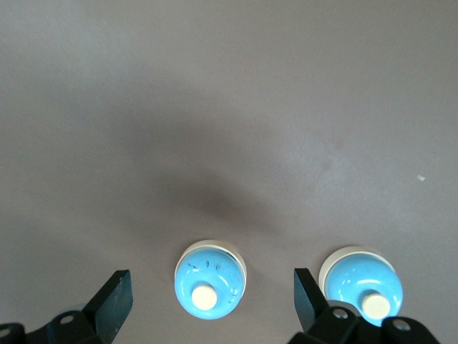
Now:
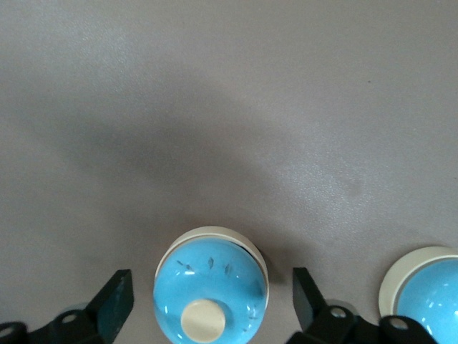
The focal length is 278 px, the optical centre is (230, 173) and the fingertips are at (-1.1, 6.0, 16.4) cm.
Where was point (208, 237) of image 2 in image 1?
[206, 248]
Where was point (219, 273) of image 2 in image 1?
[212, 269]
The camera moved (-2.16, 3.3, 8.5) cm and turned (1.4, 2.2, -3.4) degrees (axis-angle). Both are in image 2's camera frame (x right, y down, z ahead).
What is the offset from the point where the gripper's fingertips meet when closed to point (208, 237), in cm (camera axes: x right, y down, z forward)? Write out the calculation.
Same point in image 1: (206, 248)
Lens distortion: small
Without the rotation = (206, 248) rotated by (-1.4, -2.2, 3.4) degrees = (190, 254)
Parallax in x = 190 - 208 = -18 px
Pixels from centre = 190 - 230 = -40 px
Depth = (focal length * move right - pixels from centre * move ahead) / parallax = (278 * (-2.16) - (-40) * 8.5) / (-18) = (-600.48 - (-340)) / (-18) = -260.48 / (-18) = 14.5 cm
Right of the camera = (x - centre x) * depth / focal length = (208 - 230) * 14.5 / 278 = -1.1 cm
Down from the camera = (y - centre y) * depth / focal length = (237 - 173) * 14.5 / 278 = 3.3 cm
From the fingertips = (right, down, depth) - fingertips = (-1.1, 3.3, 14.5) - (-1.1, 6.0, 16.4) = (0.0, -2.7, -1.9) cm
Would the fingertips close on that exact spot? no
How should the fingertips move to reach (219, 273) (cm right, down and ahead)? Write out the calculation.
Same point in image 1: (212, 269)
Lens distortion: small
Without the rotation = (212, 269) rotated by (-1.4, -2.2, 3.4) degrees = (195, 275)
Parallax in x = 195 - 219 = -24 px
Pixels from centre = 195 - 230 = -35 px
Depth = (focal length * move right - pixels from centre * move ahead) / parallax = (278 * (-2.16) - (-35) * 8.5) / (-24) = (-600.48 - (-297.5)) / (-24) = -302.98 / (-24) = 12.6 cm
Right of the camera = (x - centre x) * depth / focal length = (219 - 230) * 12.6 / 278 = -0.5 cm
Down from the camera = (y - centre y) * depth / focal length = (273 - 173) * 12.6 / 278 = 4.5 cm
From the fingertips = (right, down, depth) - fingertips = (-0.5, 4.5, 12.6) - (-1.1, 6.0, 16.4) = (0.6, -1.5, -3.8) cm
Would the fingertips close on that exact spot? no
